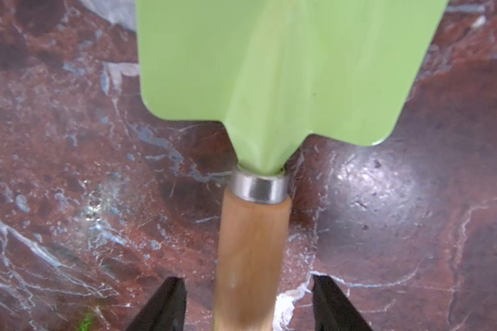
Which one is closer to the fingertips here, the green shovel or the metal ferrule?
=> The metal ferrule
